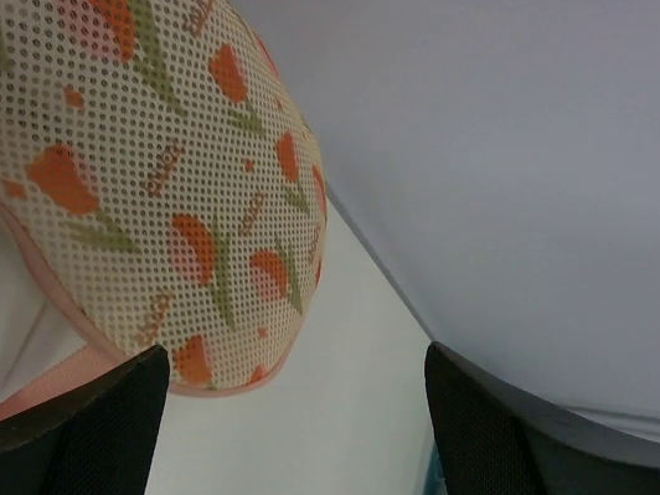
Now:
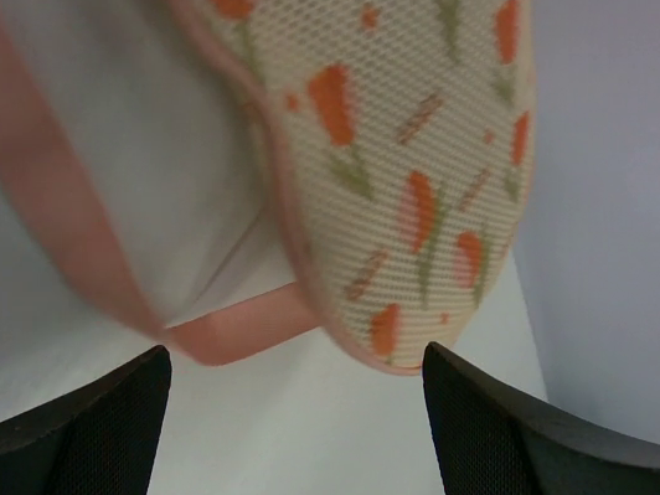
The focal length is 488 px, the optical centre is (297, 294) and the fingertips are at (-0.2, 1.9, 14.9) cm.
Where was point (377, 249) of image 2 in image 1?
[158, 293]
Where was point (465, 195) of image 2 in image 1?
[244, 220]
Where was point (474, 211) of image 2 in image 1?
[260, 231]
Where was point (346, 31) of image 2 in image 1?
[55, 114]
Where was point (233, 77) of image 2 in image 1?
out of view
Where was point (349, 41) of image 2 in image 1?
[61, 122]
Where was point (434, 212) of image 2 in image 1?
[213, 244]
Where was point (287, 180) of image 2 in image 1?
[36, 258]
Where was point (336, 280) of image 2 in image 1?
[122, 332]
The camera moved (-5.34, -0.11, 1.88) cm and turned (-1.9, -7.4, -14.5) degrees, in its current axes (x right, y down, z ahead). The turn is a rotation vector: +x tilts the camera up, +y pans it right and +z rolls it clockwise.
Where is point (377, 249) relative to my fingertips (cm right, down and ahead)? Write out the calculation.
Same point in image 1: (158, 293)
Lens distortion: small
With the camera's turn undone = (158, 293) rotated by (1.9, 7.4, 14.5) degrees = (230, 251)
Shift in x = 230 - 377 = -147 px
Pixels from centre = 230 - 297 = -67 px
Depth = (focal length * move right - pixels from centre * move ahead) / shift = (488 * (-5.34) - (-67) * 1.88) / (-147) = (-2605.92 - (-125.96)) / (-147) = -2479.96 / (-147) = 16.9 cm
Right of the camera = (x - centre x) * depth / focal length = (377 - 297) * 16.9 / 488 = 2.8 cm
Down from the camera = (y - centre y) * depth / focal length = (249 - 294) * 16.9 / 488 = -1.6 cm
From the fingertips = (right, down, depth) - fingertips = (2.8, -1.6, 16.9) - (-0.2, 1.9, 14.9) = (3.0, -3.5, 2.0) cm
Would closing now pinch that exact spot? no
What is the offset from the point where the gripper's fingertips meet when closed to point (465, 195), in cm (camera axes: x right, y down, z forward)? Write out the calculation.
Same point in image 1: (244, 220)
Lens distortion: small
With the camera's turn undone = (244, 220) rotated by (1.9, 7.4, 14.5) degrees = (329, 201)
Shift in x = 329 - 465 = -136 px
Pixels from centre = 329 - 297 = 32 px
Depth = (focal length * move right - pixels from centre * move ahead) / shift = (488 * (-5.34) - 32 * 1.88) / (-136) = (-2605.92 - 60.16) / (-136) = -2666.08 / (-136) = 19.6 cm
Right of the camera = (x - centre x) * depth / focal length = (465 - 297) * 19.6 / 488 = 6.7 cm
Down from the camera = (y - centre y) * depth / focal length = (195 - 294) * 19.6 / 488 = -4.0 cm
From the fingertips = (right, down, depth) - fingertips = (6.7, -4.0, 19.6) - (-0.2, 1.9, 14.9) = (6.9, -5.9, 4.7) cm
Would closing now pinch that exact spot? no
